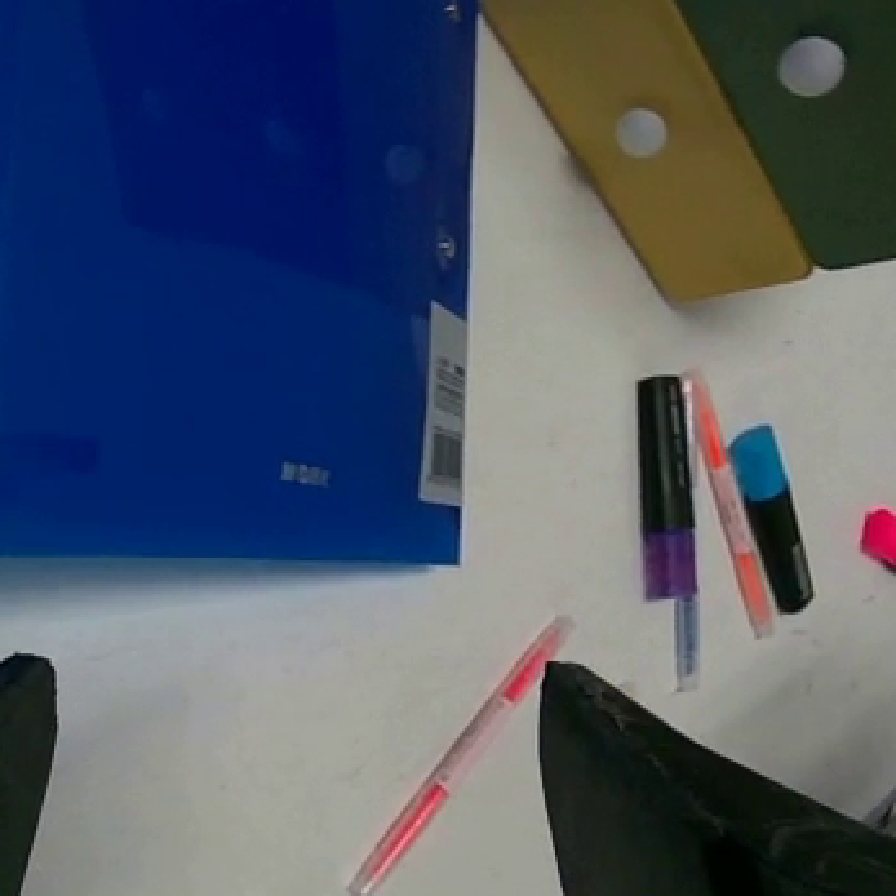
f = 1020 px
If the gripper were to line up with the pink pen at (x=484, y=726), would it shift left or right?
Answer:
right
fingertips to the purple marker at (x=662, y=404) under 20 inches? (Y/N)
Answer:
Y
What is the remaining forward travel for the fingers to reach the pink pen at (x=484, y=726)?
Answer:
5.3 inches
